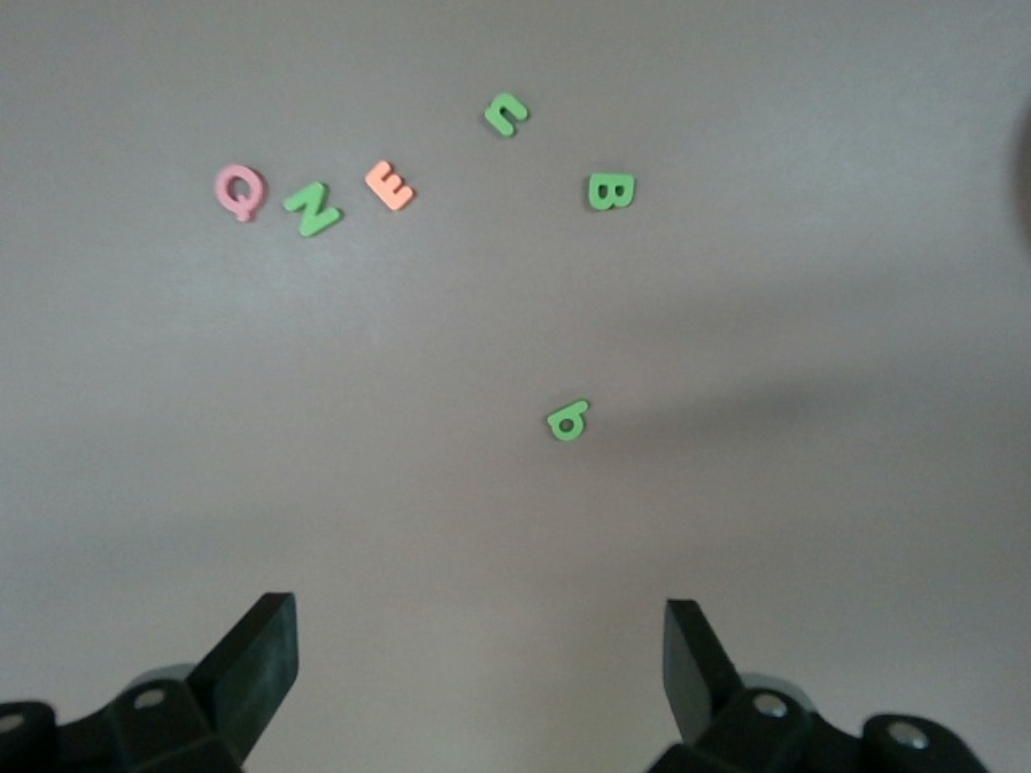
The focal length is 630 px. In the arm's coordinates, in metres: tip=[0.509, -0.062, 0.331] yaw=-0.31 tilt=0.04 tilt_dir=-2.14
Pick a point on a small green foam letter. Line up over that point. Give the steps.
Small green foam letter: pixel (609, 189)
Going straight down, the gripper lands at: (512, 417)
Gap right in the image ≈ 0.076 m
Gap up in the image ≈ 0.170 m
Image right, in the arm's axes = (cos(yaw), sin(yaw)) = (cos(-0.31), sin(-0.31)) = (0.952, -0.305)
Image up, in the arm's axes = (-sin(yaw), cos(yaw)) = (0.305, 0.952)
Move = gap right × image right + gap up × image up = 0.076 × (0.952, -0.305) + 0.170 × (0.305, 0.952) = (0.124, 0.139) m
Goal = tip + move = (0.509, -0.062) + (0.124, 0.139) = (0.633, 0.077) m
Length of the move = √(0.124² + 0.139²) = 0.186 m
Lined up before moving (within 0.02 m)? 0.186 ≥ 0.02, so no
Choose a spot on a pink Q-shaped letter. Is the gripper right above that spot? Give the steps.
Pink Q-shaped letter: pixel (245, 205)
Going straight down, the gripper lands at: (512, 417)
Gap right in the image ≈ -0.194 m
Gap up in the image ≈ 0.167 m
Image right, in the arm's axes = (cos(yaw), sin(yaw)) = (cos(-0.31), sin(-0.31)) = (0.952, -0.305)
Image up, in the arm's axes = (-sin(yaw), cos(yaw)) = (0.305, 0.952)
Move = gap right × image right + gap up × image up = -0.194 × (0.952, -0.305) + 0.167 × (0.305, 0.952) = (-0.134, 0.218) m
Goal = tip + move = (0.509, -0.062) + (-0.134, 0.218) = (0.375, 0.156) m
Length of the move = √((-0.134)² + 0.218²) = 0.256 m
Lined up (within 0.02 m)? 0.256 ≥ 0.02, so no
